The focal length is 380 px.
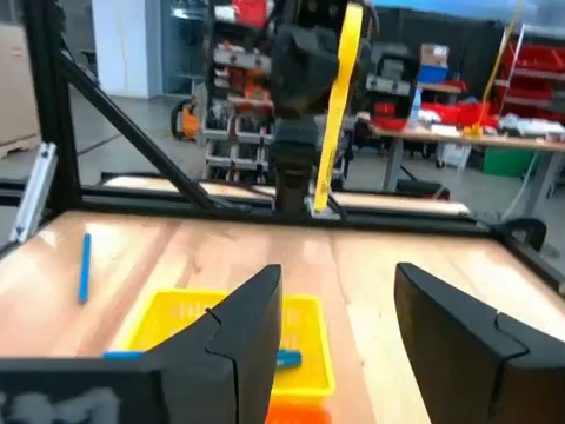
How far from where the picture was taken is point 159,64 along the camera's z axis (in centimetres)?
500.0

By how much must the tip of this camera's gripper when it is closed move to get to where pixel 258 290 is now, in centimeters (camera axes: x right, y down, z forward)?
(-2.1, -0.2, -2.3)

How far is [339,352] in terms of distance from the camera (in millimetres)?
369

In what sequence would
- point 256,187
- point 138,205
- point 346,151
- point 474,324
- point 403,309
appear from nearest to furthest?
1. point 474,324
2. point 403,309
3. point 138,205
4. point 256,187
5. point 346,151

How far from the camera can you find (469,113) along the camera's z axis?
2.36 m

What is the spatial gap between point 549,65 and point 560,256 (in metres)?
2.61

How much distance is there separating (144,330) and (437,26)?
4.73 m

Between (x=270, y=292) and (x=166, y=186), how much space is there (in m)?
0.68

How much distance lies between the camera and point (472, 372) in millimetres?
64

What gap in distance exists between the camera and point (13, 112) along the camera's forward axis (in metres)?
3.49

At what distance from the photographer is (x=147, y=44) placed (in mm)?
4884

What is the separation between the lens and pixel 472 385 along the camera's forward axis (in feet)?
0.21

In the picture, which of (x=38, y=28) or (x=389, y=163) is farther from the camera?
(x=389, y=163)

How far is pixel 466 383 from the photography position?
0.07m

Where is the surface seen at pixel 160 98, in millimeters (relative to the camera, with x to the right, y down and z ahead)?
(-1671, -1565, 5318)

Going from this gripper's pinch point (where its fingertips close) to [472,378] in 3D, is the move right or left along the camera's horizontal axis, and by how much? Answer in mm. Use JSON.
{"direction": "right", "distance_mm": 17}

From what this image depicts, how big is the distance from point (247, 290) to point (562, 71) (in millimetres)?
5101

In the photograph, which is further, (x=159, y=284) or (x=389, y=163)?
(x=389, y=163)

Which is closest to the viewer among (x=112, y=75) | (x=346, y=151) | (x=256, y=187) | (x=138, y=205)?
(x=138, y=205)

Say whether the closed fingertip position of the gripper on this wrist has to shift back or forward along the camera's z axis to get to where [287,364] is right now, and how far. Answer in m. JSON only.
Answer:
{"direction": "forward", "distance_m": 0.229}

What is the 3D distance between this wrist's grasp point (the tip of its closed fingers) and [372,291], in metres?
0.38

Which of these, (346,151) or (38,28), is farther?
(346,151)

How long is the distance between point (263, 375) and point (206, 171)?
224.0 cm

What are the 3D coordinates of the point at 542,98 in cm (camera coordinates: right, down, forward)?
(284.2, -124.4, 399.2)

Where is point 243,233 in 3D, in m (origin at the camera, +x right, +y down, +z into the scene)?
(-0.060, 0.034, 0.591)

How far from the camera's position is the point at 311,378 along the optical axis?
1.001 feet

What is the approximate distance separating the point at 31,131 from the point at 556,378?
14.498 feet
